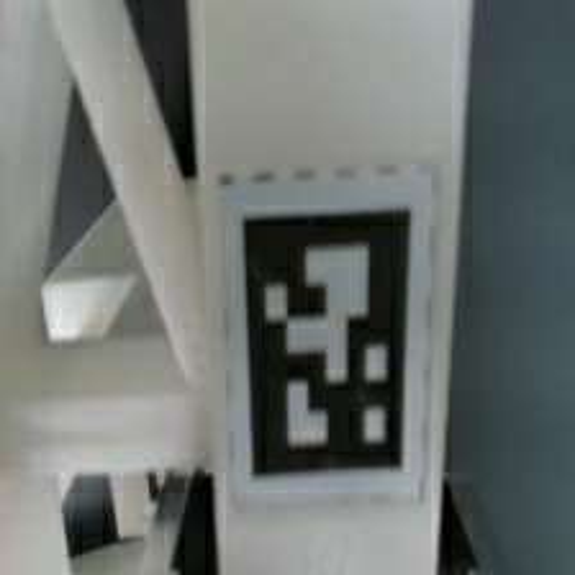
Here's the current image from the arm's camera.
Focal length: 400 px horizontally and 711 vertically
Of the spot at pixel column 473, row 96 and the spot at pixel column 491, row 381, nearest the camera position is the spot at pixel column 473, row 96.
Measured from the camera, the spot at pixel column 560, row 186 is 191 mm away.
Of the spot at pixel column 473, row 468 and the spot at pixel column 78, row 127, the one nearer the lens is the spot at pixel column 78, row 127.
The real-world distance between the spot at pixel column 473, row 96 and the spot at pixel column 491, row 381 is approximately 86 mm.
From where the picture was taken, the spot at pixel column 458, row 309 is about 206 mm away.
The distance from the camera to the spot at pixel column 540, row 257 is 199 mm.
